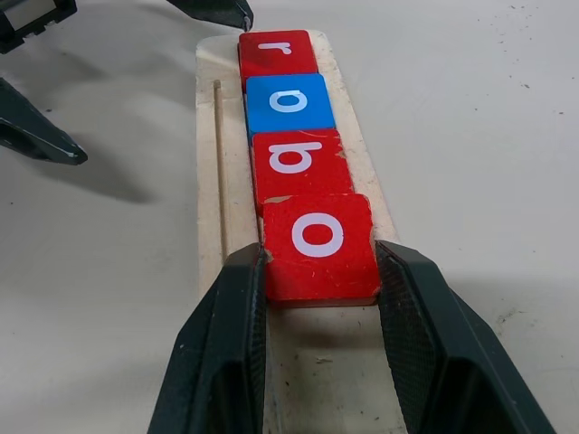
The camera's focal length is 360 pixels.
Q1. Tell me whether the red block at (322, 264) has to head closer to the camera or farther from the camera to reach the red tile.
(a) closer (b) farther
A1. (b) farther

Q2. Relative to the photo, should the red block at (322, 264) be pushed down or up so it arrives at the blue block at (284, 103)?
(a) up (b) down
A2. (a) up

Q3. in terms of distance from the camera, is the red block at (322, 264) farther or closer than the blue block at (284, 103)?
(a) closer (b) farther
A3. (a) closer

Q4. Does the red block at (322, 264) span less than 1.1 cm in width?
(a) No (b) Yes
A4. (a) No

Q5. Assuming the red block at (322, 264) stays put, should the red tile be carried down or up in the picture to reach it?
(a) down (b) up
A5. (a) down

